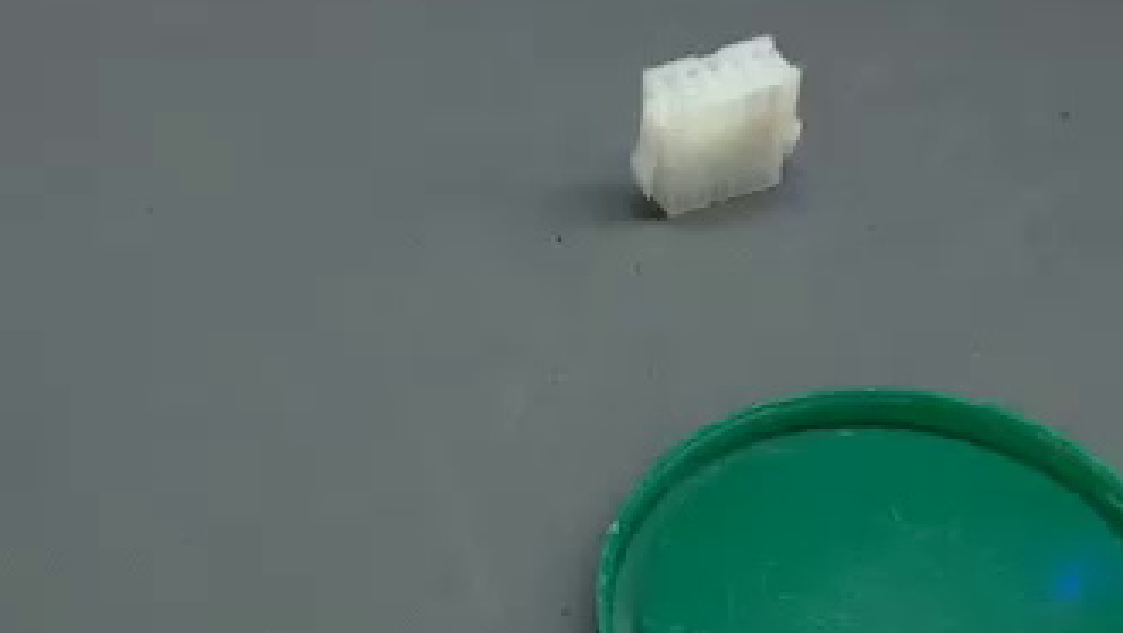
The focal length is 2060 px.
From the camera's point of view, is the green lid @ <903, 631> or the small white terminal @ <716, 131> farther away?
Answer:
The small white terminal, it's more distant.
